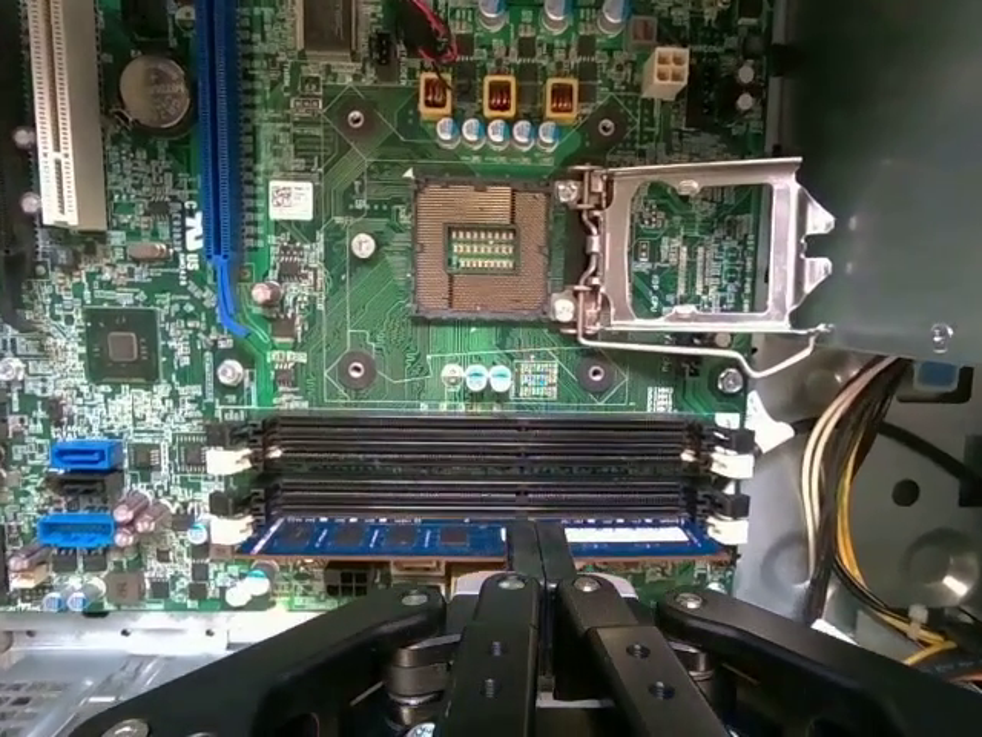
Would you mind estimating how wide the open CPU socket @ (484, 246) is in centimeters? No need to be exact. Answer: About 4 centimeters.
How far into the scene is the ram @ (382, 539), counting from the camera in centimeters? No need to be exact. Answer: About 17 centimeters.
